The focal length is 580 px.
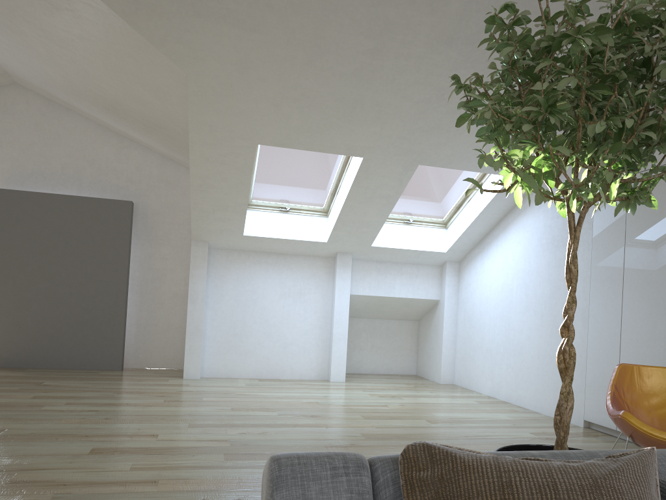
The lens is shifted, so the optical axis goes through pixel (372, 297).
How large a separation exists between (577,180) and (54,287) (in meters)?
7.40

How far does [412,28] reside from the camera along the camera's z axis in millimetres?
4282

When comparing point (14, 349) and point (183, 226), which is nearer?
point (14, 349)

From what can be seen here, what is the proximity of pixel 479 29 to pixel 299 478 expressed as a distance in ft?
13.4

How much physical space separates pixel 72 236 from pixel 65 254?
0.82 ft

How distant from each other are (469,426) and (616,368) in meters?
1.67

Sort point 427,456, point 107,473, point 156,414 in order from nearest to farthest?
point 427,456, point 107,473, point 156,414

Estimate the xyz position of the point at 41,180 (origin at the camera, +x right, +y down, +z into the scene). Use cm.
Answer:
(-439, -156, 764)

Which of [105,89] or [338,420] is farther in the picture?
[105,89]

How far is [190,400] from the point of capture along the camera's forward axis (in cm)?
566

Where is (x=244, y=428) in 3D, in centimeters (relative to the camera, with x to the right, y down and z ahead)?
(-101, 102, 451)

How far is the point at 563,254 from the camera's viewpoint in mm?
5794

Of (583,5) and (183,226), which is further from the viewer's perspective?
(183,226)

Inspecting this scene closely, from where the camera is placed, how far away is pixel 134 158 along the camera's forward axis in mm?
7942

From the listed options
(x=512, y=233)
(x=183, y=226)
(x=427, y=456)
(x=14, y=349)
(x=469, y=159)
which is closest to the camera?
(x=427, y=456)

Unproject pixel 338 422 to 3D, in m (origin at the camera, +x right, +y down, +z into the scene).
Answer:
(-0.30, 1.07, 4.97)

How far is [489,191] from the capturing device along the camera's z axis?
1.84 m

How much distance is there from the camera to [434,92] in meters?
4.92

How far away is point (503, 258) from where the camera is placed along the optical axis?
22.8 ft

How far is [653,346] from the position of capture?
454cm

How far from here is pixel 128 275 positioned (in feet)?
25.3

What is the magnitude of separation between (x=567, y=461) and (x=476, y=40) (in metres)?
3.98

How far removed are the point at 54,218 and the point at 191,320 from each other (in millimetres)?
2252
